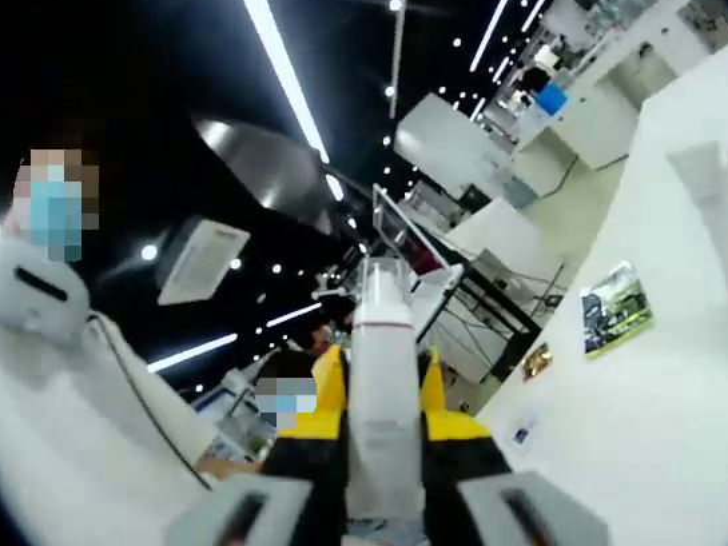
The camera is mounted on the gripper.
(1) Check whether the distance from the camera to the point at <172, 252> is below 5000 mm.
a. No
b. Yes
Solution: b
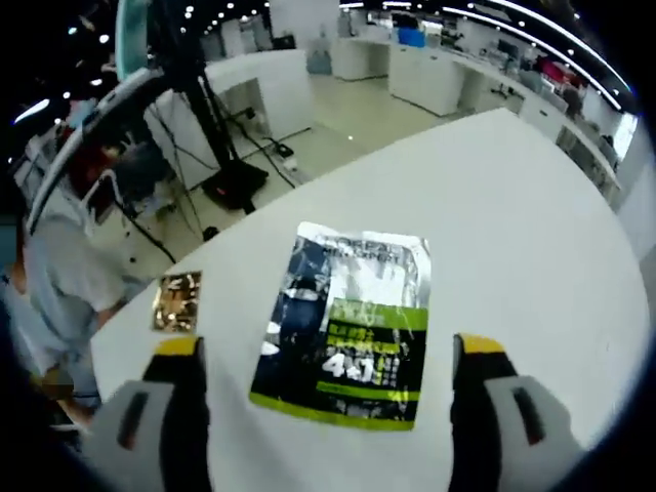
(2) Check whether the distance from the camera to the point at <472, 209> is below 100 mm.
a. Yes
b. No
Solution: b
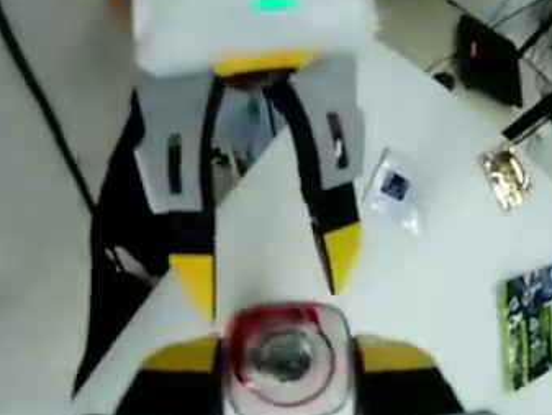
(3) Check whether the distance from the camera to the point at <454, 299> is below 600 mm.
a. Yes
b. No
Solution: a
